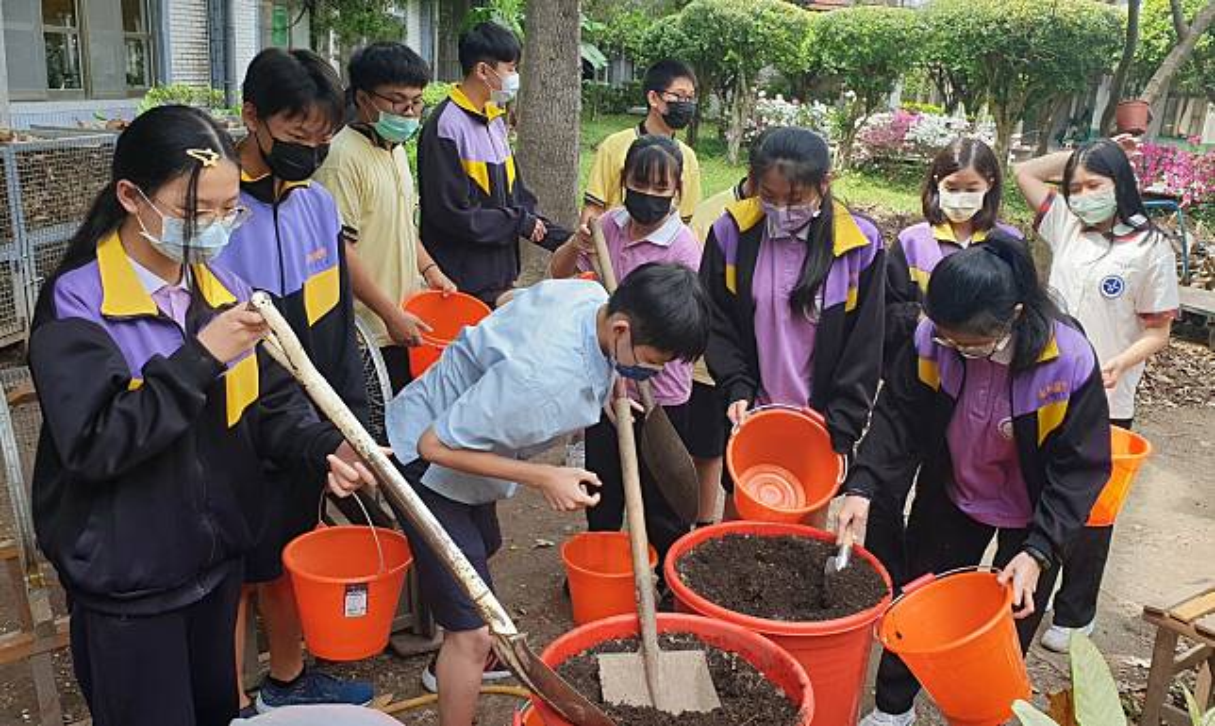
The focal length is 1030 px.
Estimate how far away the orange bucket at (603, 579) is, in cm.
317.2
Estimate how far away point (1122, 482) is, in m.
3.18
